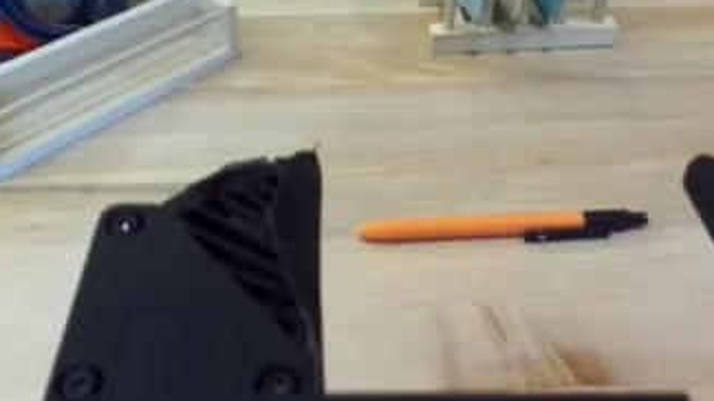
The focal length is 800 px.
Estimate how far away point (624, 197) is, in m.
0.431
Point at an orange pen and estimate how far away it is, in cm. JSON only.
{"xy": [554, 225], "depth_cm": 40.5}
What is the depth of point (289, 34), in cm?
57.2
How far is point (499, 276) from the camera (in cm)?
38.8
